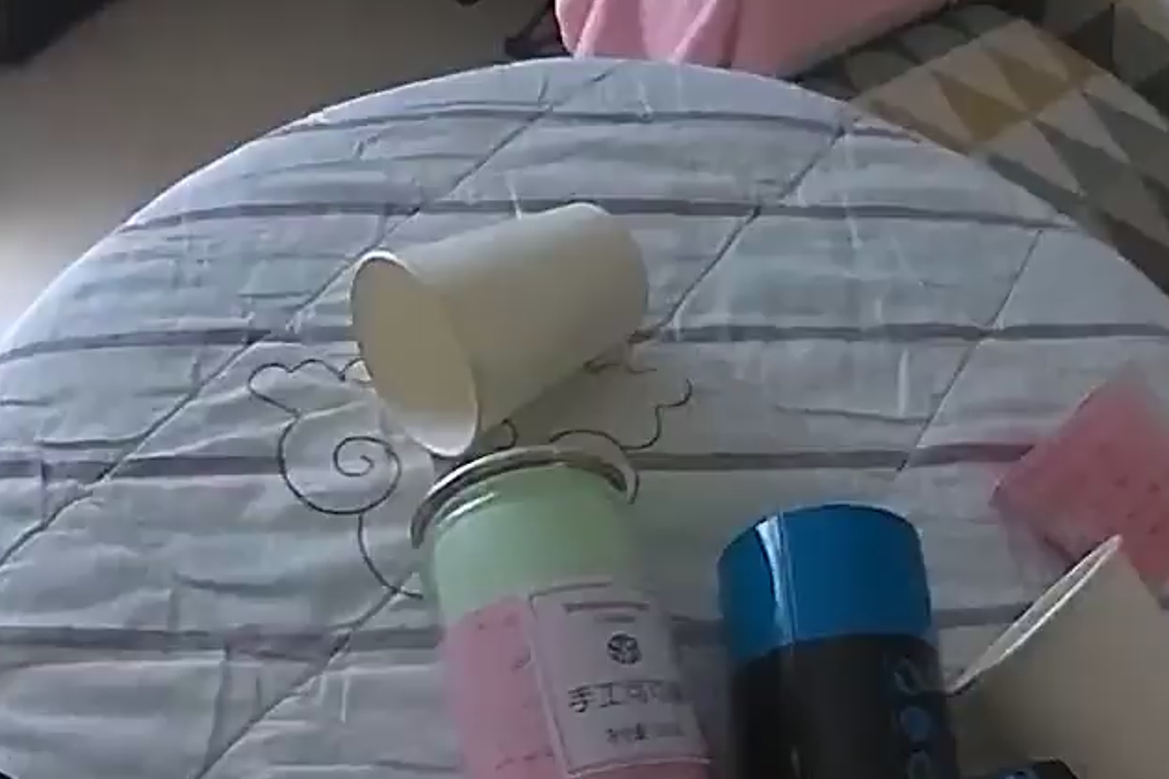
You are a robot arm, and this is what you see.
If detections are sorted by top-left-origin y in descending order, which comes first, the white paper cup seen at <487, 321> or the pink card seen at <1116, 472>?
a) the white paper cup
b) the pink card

b)

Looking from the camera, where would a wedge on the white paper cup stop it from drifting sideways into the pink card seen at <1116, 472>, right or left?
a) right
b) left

a)

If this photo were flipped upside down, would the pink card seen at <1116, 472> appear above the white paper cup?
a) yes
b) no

a)

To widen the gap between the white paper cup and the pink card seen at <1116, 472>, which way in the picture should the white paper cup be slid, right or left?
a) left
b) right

a)

